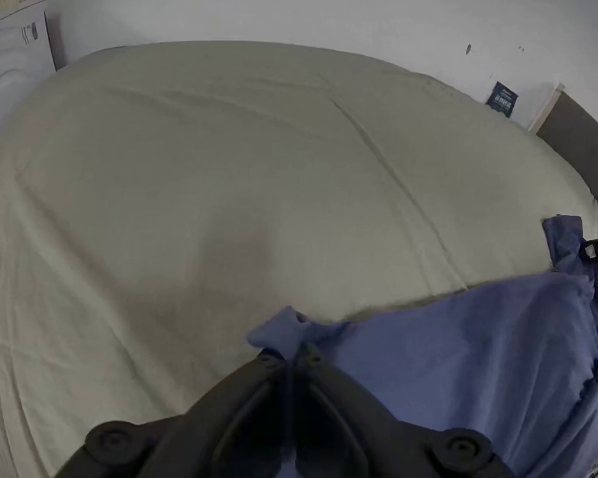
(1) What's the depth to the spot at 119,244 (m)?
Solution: around 0.150 m
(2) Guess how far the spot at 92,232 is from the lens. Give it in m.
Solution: around 0.150 m
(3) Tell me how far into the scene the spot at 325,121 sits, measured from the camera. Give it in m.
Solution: around 0.288 m
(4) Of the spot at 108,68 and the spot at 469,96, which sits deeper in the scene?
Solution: the spot at 469,96
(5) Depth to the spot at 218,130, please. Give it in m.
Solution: around 0.242 m
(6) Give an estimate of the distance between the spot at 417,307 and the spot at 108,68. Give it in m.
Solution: around 0.744 m
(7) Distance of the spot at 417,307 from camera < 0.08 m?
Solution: nope
